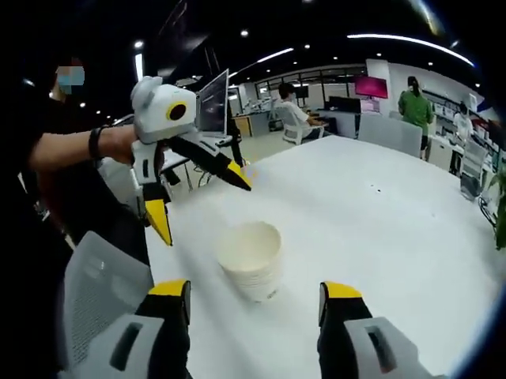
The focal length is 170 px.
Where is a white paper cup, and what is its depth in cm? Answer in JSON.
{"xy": [254, 272], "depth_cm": 14.9}
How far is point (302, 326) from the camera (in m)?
0.17
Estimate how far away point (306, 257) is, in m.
0.27
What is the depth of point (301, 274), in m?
0.24
